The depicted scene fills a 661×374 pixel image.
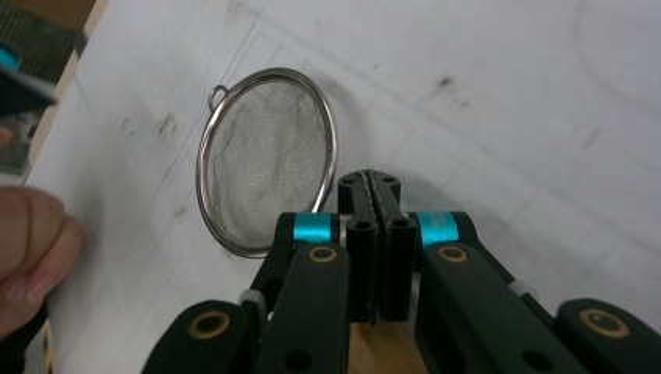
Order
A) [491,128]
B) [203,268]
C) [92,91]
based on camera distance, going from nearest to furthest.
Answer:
[491,128] → [203,268] → [92,91]

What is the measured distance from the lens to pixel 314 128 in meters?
0.132

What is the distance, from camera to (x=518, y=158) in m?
0.091

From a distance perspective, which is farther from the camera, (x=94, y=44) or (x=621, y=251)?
(x=94, y=44)

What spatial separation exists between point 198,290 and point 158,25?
17.7 centimetres

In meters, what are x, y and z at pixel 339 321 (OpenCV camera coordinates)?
(0.001, 0.020, 0.050)

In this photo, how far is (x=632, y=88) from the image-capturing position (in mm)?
80

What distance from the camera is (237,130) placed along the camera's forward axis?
158mm

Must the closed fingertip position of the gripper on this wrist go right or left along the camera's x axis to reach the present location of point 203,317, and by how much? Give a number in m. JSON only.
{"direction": "left", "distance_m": 0.029}

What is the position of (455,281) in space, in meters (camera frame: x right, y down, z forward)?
(0.022, 0.016, 0.059)

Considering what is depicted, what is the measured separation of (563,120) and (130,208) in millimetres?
215

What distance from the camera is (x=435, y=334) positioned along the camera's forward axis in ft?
0.215

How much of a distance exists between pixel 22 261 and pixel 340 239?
0.617 feet

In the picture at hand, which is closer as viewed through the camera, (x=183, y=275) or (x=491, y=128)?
(x=491, y=128)

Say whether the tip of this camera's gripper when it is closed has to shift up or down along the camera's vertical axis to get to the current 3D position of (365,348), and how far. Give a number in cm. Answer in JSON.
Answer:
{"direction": "down", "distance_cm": 3.7}

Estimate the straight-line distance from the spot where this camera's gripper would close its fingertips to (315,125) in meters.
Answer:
0.039

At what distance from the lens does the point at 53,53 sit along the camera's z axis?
1902mm

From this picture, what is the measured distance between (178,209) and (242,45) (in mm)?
89

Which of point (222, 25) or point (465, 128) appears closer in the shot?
point (465, 128)

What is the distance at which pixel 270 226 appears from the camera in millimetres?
134

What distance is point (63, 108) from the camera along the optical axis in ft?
0.980

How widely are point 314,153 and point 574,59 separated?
8.4 centimetres

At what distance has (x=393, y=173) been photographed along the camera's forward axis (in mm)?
110

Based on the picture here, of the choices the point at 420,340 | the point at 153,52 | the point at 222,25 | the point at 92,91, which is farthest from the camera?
the point at 92,91

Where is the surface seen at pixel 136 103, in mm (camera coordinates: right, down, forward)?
(-127, -54, 221)

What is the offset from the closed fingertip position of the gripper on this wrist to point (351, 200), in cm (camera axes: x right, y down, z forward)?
(-0.3, -0.3, -2.6)
